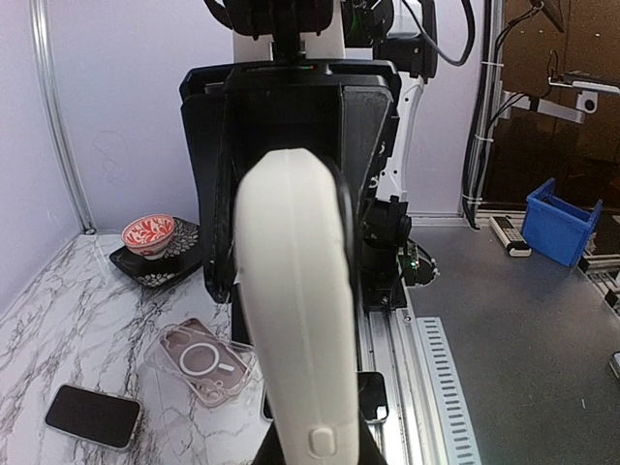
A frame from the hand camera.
Seen from the camera, the spot at (128, 91) lies at a depth of 608mm.
The spot at (552, 388) and the spot at (493, 271) differ in depth, and the closer of them is the spot at (552, 388).
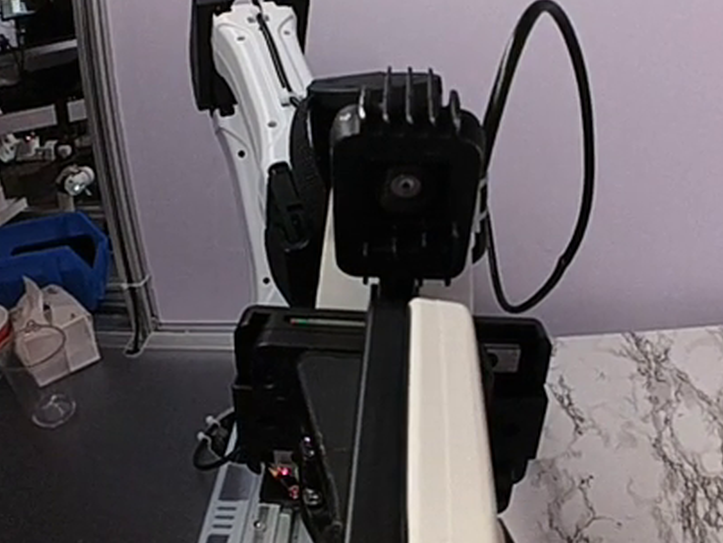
Seen from the camera, the spot at (111, 407) lies at a depth of 671mm.
The spot at (659, 201) and the spot at (296, 232) differ in depth, and the closer of them is the spot at (296, 232).
